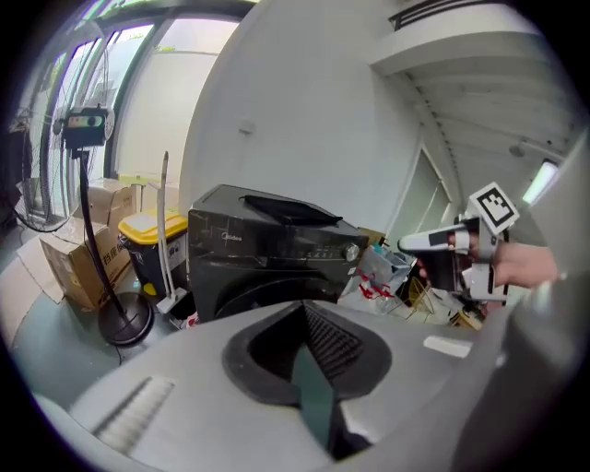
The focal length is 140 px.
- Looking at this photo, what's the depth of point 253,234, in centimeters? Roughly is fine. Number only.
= 31
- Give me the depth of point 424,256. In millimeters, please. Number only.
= 166
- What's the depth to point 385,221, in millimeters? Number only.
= 1696
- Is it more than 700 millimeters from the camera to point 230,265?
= No
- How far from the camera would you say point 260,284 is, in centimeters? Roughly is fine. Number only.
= 38
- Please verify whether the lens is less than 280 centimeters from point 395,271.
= Yes
